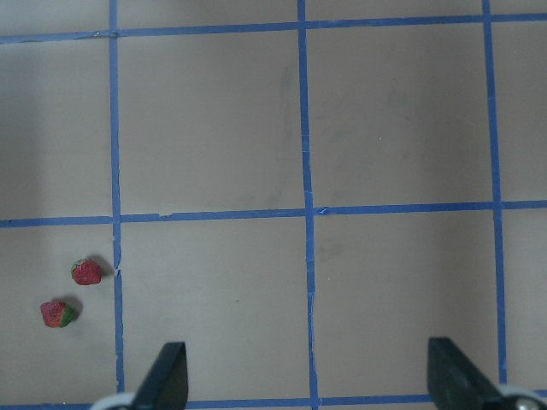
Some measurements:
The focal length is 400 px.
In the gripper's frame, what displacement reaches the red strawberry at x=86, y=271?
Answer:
left 9.4in, down 2.0in, forward 12.0in
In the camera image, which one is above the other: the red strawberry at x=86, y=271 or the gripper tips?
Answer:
the red strawberry at x=86, y=271
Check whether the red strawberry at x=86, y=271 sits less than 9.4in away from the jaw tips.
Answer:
no
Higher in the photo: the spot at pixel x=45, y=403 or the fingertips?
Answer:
the fingertips
